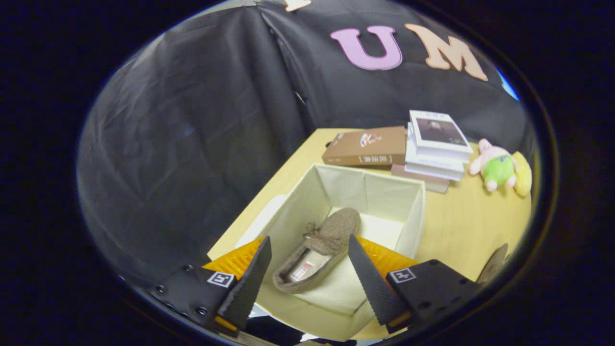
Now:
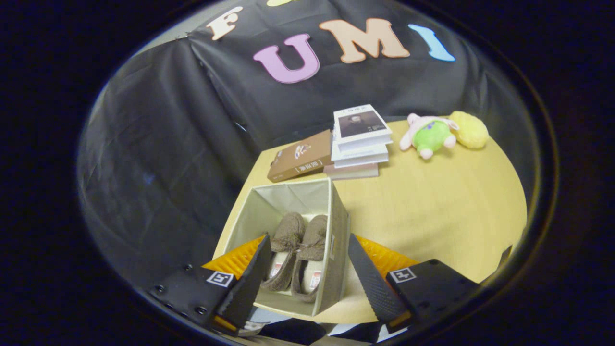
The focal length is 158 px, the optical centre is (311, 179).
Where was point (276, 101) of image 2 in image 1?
[348, 82]
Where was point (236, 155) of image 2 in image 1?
[289, 126]
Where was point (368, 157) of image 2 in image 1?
[442, 170]
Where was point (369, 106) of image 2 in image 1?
[447, 117]
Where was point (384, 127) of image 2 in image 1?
[465, 143]
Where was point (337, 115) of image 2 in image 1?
[414, 115]
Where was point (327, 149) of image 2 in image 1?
[401, 147]
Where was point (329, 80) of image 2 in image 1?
[408, 78]
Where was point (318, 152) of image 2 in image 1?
[390, 147]
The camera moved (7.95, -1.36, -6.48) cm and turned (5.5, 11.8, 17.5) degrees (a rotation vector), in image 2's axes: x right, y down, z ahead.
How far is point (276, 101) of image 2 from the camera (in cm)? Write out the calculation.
In image 1: (348, 82)
Lens distortion: too large to triangulate
Depth by eye: about 76.0 cm
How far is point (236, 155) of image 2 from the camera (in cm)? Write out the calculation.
In image 1: (289, 126)
Lens distortion: too large to triangulate
Depth by eye: about 83.1 cm
